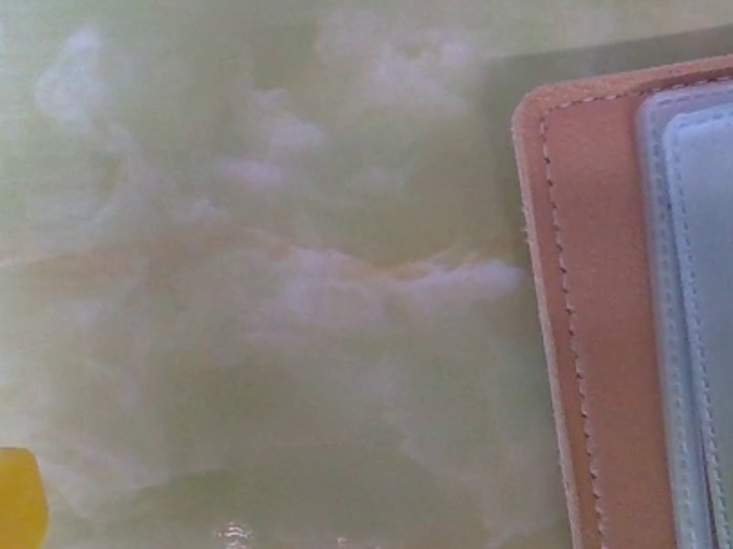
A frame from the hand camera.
depth at the point at [454, 484] = 107 mm
depth at the point at [596, 441] = 103 mm
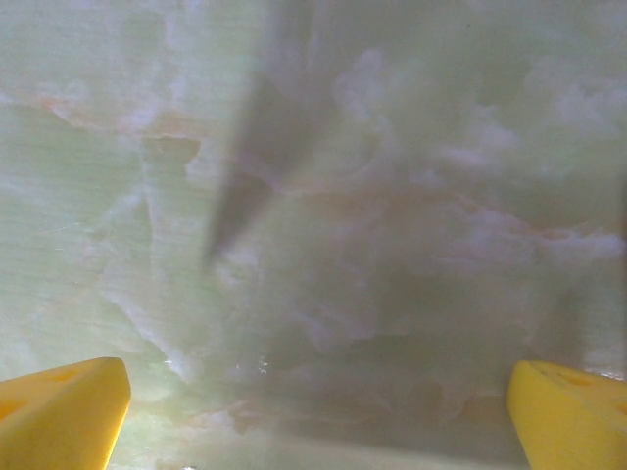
depth at the point at [572, 131] = 84 mm
depth at the point at [595, 429] = 64 mm
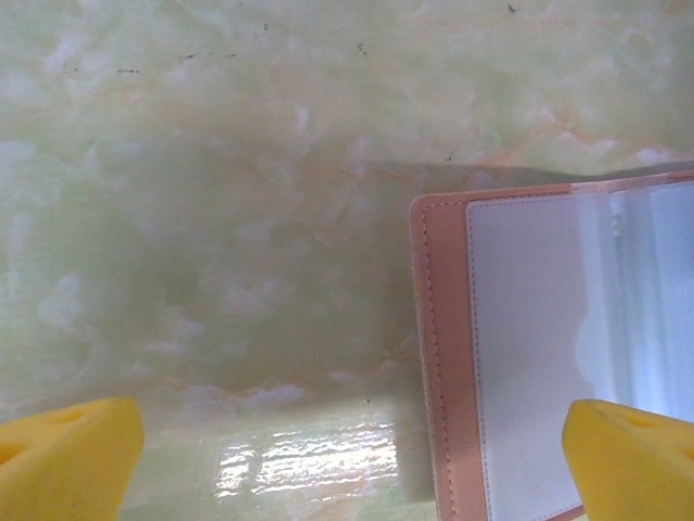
depth at the point at [651, 277] = 139 mm
depth at the point at [675, 75] = 150 mm
